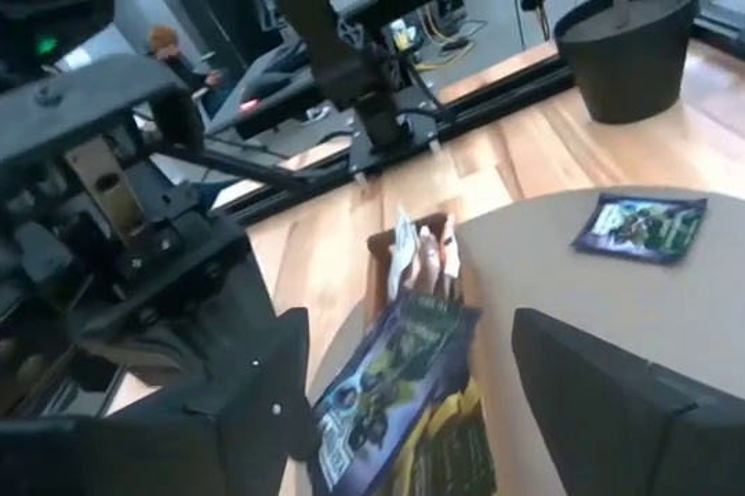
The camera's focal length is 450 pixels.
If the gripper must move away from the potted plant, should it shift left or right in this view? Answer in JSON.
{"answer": "left"}
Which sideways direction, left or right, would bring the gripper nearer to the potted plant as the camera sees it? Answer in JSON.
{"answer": "right"}
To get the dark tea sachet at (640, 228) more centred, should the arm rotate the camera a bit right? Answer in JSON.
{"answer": "yes"}
